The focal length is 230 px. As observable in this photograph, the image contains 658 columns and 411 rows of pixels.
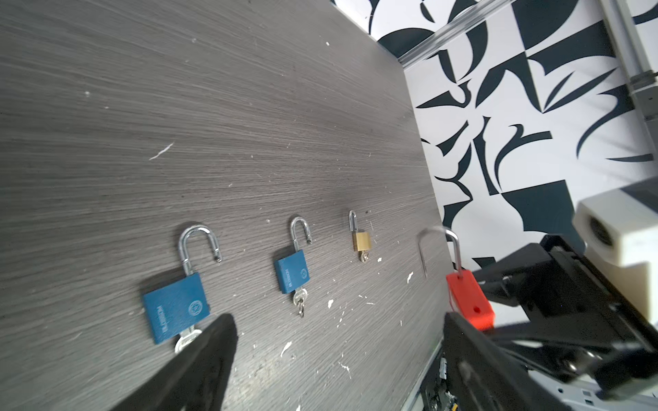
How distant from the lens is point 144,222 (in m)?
0.18

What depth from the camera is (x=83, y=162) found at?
6.38 inches

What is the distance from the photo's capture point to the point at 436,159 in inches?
30.07

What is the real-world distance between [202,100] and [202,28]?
83mm

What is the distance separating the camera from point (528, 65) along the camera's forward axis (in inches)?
23.73

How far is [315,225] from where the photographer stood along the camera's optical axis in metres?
0.31

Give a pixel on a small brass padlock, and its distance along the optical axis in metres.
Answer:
[362,240], 0.368 metres

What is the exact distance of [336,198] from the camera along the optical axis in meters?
0.36

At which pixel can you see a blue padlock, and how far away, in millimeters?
(175, 309), 171 millimeters

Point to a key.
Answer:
[185, 343]

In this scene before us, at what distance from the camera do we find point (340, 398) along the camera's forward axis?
282 millimetres

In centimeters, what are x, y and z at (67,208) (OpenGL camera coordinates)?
(-17.9, -0.7, -15.2)

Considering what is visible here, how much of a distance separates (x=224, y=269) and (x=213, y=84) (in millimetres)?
183

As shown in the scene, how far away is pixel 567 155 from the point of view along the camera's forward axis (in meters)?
0.56

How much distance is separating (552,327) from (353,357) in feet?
0.76

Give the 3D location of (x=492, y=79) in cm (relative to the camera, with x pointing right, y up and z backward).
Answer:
(44.2, 31.1, -65.5)

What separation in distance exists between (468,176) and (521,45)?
0.34m

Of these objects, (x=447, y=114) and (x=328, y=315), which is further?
(x=447, y=114)

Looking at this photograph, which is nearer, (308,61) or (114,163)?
(114,163)

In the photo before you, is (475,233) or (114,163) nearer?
(114,163)
